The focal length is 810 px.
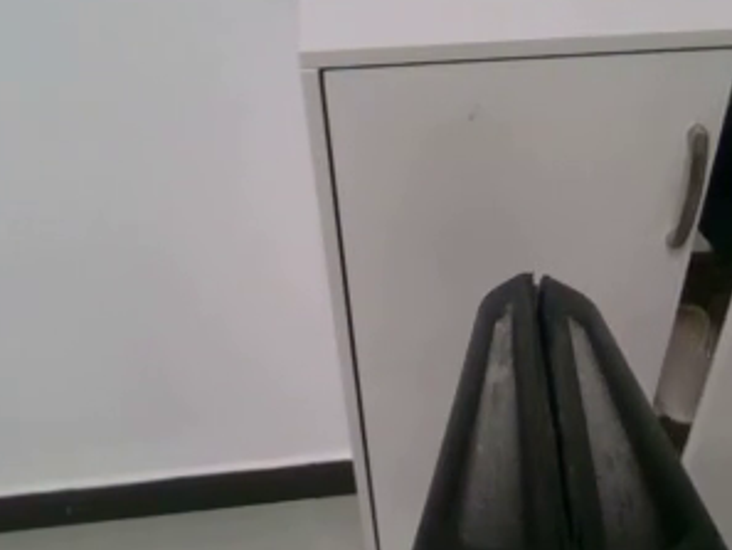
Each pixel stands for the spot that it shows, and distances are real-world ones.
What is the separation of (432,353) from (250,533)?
0.62 meters

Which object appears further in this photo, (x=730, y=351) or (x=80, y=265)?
(x=80, y=265)

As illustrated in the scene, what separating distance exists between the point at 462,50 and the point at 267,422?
2.310 ft

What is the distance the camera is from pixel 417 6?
468 millimetres

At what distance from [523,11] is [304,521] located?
817mm

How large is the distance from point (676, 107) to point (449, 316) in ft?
0.66

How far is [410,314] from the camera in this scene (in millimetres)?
549

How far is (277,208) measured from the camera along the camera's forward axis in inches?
33.01

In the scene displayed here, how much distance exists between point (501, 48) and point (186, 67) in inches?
15.17

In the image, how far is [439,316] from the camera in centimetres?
55.4

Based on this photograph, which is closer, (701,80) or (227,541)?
(701,80)

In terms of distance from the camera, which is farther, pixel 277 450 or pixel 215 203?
pixel 277 450

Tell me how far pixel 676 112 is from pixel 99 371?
722mm

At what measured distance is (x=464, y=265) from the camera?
0.53m

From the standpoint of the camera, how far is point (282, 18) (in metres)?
0.72

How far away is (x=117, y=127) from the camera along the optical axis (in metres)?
0.78

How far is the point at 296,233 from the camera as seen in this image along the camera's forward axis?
85.7 centimetres

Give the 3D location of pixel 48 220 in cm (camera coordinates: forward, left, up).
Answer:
(83.6, 30.4, 5.1)

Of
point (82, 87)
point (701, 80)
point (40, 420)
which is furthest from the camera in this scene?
point (40, 420)

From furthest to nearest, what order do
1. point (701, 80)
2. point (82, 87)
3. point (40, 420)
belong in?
point (40, 420), point (82, 87), point (701, 80)

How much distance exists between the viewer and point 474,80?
448mm

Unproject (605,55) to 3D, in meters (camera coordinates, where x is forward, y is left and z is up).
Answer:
(0.446, -0.133, 0.122)

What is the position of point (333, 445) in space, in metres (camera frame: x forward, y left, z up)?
(1.072, 0.040, -0.225)
